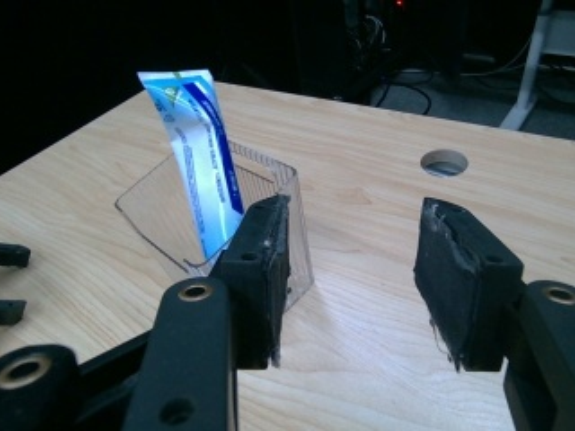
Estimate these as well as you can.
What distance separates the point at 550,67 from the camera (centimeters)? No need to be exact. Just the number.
172
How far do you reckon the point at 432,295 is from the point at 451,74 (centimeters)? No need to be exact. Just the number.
167
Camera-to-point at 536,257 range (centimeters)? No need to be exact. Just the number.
30
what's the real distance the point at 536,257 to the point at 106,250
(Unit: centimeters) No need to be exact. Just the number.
41
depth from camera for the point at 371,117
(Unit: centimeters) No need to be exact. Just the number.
51
